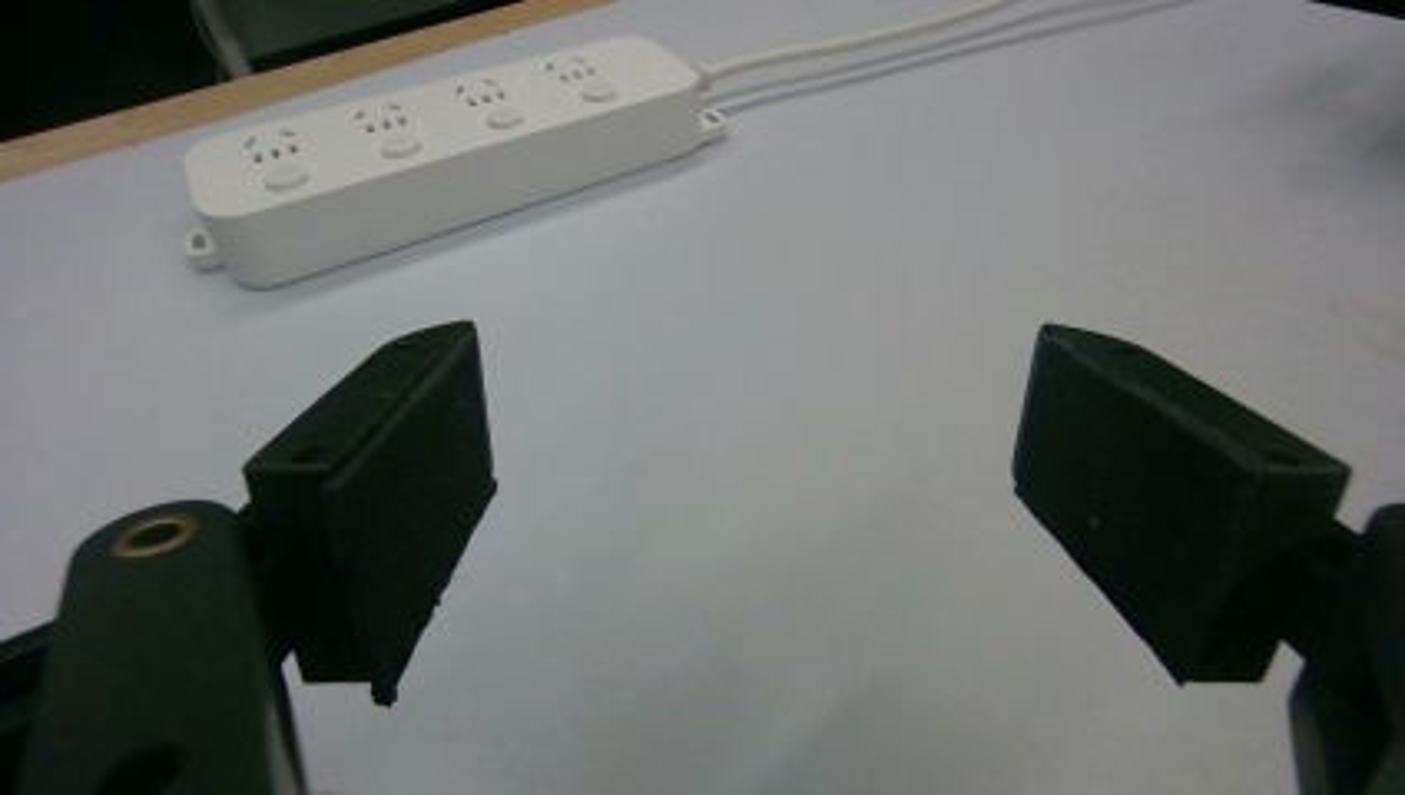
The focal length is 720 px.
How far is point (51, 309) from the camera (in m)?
0.263
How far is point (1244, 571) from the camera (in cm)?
7.3
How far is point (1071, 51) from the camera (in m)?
0.416
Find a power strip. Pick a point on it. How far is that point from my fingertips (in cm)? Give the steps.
Where the fingertips would meet: at (767, 410), depth ≈ 11.2 cm
Power strip: at (339, 183), depth ≈ 25.5 cm
Forward = object depth - fingertip depth = 25.5 - 11.2 = 14.3 cm
Right of the fingertips ≈ -13.9 cm
Down from the fingertips ≈ -7.8 cm
Distance = sqrt(forward^2 + right^2 + down^2) = sqrt(14.3^2 + (-13.9)^2 + (-7.8)^2) = 21.4 cm
